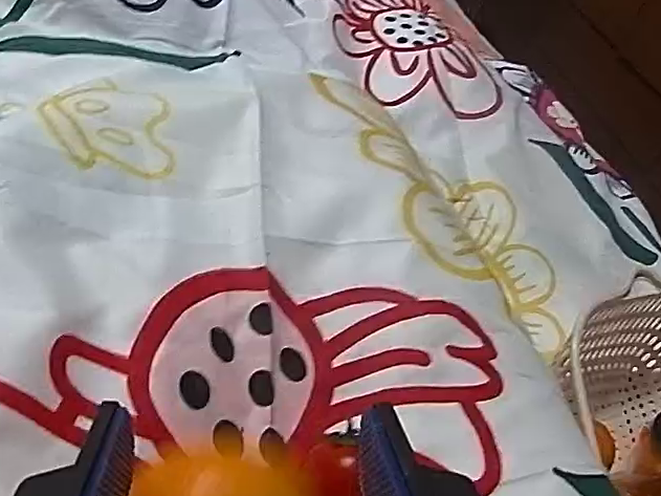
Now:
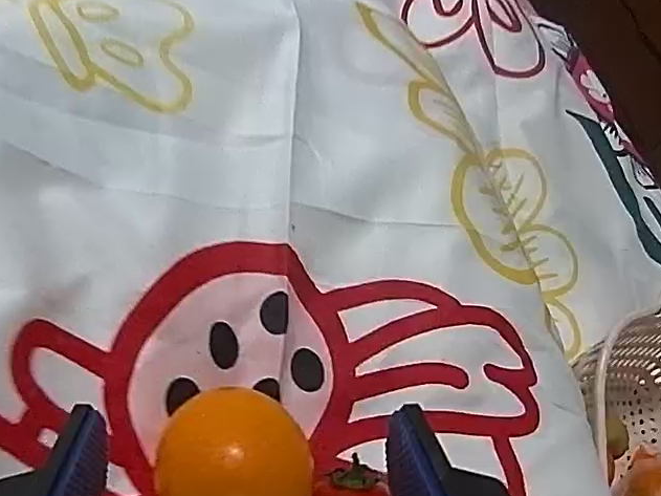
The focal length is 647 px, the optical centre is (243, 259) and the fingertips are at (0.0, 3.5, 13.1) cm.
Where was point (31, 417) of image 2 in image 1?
[69, 407]
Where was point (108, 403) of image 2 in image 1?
[132, 393]
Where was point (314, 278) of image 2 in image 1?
[290, 293]
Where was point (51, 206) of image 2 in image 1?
[72, 254]
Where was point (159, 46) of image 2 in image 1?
[145, 128]
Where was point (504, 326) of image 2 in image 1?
[461, 314]
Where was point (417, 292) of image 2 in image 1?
[379, 294]
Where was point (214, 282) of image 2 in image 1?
[209, 299]
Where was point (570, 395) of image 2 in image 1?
[534, 367]
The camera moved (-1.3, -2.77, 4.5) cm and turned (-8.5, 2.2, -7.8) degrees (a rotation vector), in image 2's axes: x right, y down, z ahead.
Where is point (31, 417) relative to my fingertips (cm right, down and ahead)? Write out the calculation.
Same point in image 1: (69, 407)
Lens distortion: large, but it has little effect on this depth
Without the rotation = (69, 407) rotated by (8.5, -2.2, 7.8) degrees = (34, 284)
Disparity in y = 284 − 417 = -133 px
Pixels from centre = 284 − 259 = 25 px
Depth = (focal length × move down − pixels from centre × move ahead) ÷ disparity = (647 × (-2.77) − 25 × 4.5) ÷ (-133) = (-1792.19 − 112.5) ÷ (-133) = -1904.69 ÷ (-133) = 14.3 cm
Right of the camera ≈ -5.0 cm
Down from the camera ≈ 3.7 cm
From the fingertips = (right, down, depth) − fingertips = (-5.0, 3.7, 14.3) − (0.0, 3.5, 13.1) = (-5.0, 0.2, 1.2) cm
Between the fingers? maybe
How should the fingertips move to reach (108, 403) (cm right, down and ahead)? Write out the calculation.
Same point in image 1: (132, 393)
Lens distortion: small
Without the rotation = (132, 393) rotated by (8.5, -2.2, 7.8) degrees = (98, 278)
Disparity in y = 278 − 403 = -125 px
Pixels from centre = 278 − 259 = 19 px
Depth = (focal length × move down − pixels from centre × move ahead) ÷ disparity = (647 × (-2.77) − 19 × 4.5) ÷ (-125) = (-1792.19 − 85.5) ÷ (-125) = -1877.69 ÷ (-125) = 15.0 cm
Right of the camera = (x − centre x) × depth ÷ focal length = (108 − 243) × 15.0 ÷ 647 = -3.1 cm
Down from the camera = (y − centre y) × depth ÷ focal length = (403 − 259) × 15.0 ÷ 647 = 3.3 cm
From the fingertips = (right, down, depth) − fingertips = (-3.1, 3.3, 15.0) − (0.0, 3.5, 13.1) = (-3.1, -0.2, 1.9) cm
Between the fingers? no
